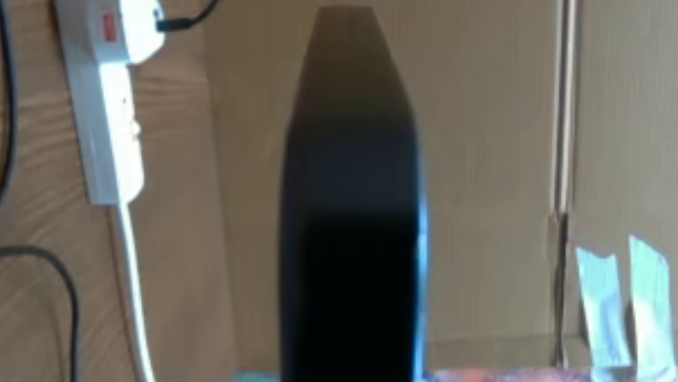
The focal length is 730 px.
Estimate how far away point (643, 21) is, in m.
0.86
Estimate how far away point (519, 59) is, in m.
0.88
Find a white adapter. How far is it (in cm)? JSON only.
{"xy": [108, 10], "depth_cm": 47.1}
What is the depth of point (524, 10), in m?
0.86
